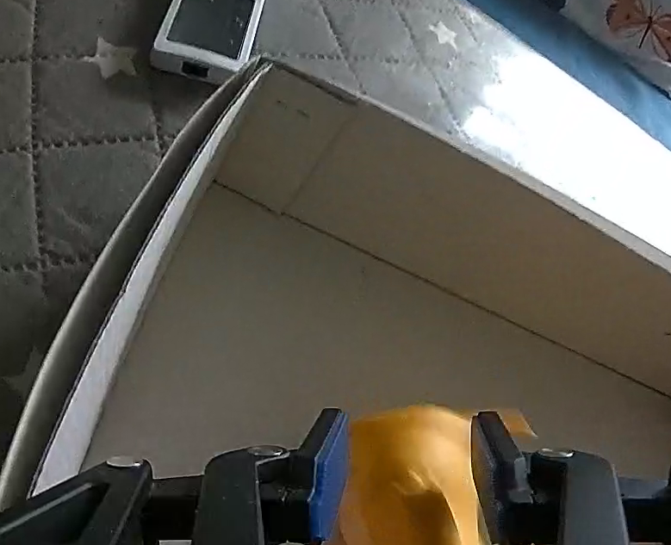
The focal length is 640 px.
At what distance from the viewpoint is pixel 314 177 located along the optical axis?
0.745 ft

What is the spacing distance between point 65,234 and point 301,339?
9.5 centimetres

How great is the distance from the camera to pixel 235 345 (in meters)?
0.22

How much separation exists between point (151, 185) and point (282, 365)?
0.09 meters

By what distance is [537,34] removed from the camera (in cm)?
111.9

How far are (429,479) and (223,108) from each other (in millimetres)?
121

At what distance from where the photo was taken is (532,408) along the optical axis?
0.25 meters

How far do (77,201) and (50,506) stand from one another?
17.1 cm

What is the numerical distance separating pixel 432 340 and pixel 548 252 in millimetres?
56

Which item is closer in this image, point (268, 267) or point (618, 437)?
point (268, 267)

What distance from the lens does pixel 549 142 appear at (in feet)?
1.20

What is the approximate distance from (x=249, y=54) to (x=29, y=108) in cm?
10.4

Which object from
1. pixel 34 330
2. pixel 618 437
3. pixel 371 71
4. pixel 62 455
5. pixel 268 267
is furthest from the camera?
pixel 371 71

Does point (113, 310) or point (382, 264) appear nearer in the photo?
point (113, 310)

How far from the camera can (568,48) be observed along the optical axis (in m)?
1.15

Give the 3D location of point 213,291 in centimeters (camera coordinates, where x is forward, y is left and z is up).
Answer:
(22.2, 4.3, -0.7)

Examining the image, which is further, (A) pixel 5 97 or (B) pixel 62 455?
(A) pixel 5 97

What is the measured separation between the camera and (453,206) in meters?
0.23

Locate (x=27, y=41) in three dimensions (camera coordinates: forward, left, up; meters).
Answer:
(0.258, 0.144, 0.104)

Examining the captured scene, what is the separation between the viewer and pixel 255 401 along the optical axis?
20.9cm

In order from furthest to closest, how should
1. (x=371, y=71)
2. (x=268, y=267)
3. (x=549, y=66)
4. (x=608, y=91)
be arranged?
1. (x=608, y=91)
2. (x=549, y=66)
3. (x=371, y=71)
4. (x=268, y=267)

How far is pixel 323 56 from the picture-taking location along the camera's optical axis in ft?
1.07

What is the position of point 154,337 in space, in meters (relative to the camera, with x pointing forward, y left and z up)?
(0.205, 0.060, -0.021)
